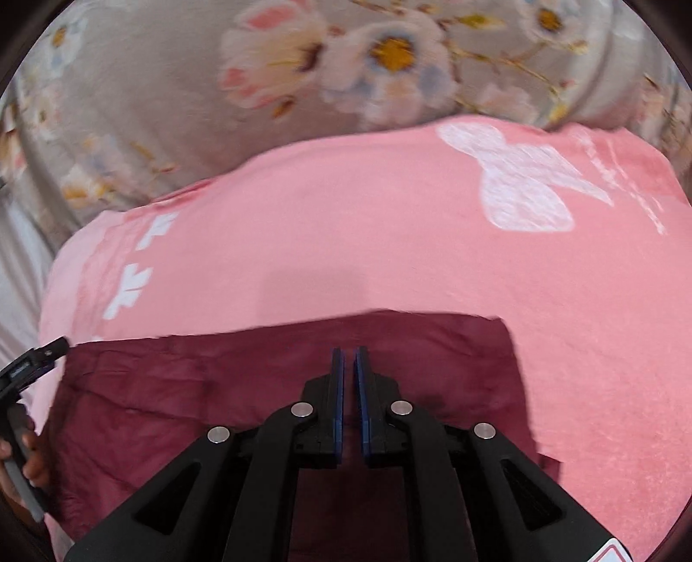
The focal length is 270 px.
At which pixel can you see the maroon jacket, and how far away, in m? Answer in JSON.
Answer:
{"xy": [260, 389], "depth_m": 0.147}

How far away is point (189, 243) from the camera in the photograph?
347 millimetres

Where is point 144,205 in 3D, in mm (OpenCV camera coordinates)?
(-477, -197, 471)

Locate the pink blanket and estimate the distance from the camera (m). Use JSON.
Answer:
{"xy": [346, 242], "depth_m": 0.254}

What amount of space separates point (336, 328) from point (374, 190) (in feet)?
0.60

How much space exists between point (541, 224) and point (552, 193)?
65 mm

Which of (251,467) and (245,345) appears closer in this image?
(251,467)

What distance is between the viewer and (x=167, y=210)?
1.460 feet

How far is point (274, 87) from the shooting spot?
0.31 m

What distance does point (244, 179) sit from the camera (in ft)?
1.27

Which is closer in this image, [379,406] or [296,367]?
[379,406]

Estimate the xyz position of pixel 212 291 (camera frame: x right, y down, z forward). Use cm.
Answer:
(-15.1, 0.1, 27.3)

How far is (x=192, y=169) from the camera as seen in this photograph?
0.42 metres

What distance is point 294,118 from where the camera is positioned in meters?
0.37

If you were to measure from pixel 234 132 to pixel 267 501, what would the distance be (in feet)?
1.59

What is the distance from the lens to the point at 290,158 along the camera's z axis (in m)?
0.39

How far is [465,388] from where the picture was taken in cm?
12.4

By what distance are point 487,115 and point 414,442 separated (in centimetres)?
52.2

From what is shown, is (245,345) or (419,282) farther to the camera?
(419,282)
